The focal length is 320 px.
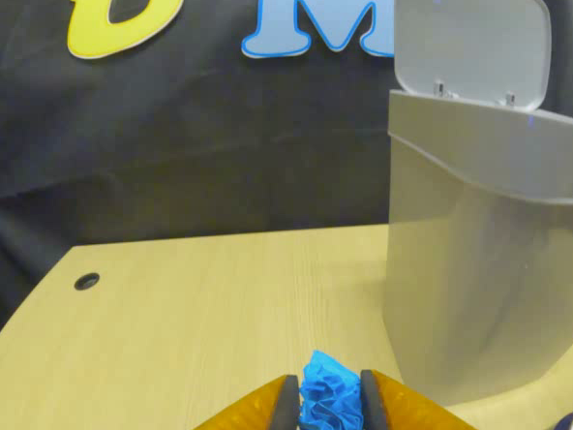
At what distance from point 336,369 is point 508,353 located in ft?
0.51

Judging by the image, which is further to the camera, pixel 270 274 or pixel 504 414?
pixel 270 274

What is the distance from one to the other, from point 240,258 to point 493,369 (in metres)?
0.43

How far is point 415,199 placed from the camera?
0.711 ft

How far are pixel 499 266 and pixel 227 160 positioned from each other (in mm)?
486

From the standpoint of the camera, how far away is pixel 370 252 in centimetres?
51.2

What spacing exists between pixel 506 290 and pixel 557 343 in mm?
149

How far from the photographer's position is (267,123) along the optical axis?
1.669 feet

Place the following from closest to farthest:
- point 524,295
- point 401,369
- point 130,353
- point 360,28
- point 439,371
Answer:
point 524,295 < point 439,371 < point 401,369 < point 130,353 < point 360,28

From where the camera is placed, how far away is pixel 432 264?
19.0 centimetres

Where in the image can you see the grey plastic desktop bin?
[498,277]

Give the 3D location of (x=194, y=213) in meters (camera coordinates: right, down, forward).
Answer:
(-0.182, -0.006, 0.591)

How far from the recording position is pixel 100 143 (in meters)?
0.52

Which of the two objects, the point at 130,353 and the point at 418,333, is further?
the point at 130,353

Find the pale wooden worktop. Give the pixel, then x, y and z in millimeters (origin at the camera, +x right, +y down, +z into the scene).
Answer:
[169,324], at (-166, 166, 381)

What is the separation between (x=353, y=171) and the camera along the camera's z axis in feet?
1.79

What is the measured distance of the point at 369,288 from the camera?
427mm

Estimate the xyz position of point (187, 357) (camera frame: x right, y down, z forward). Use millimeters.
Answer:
(-126, 191, 324)

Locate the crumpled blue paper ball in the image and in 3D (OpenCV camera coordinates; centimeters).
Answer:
(331,407), at (1.8, 9.8, 11.3)

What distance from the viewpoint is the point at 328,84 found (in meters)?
0.47
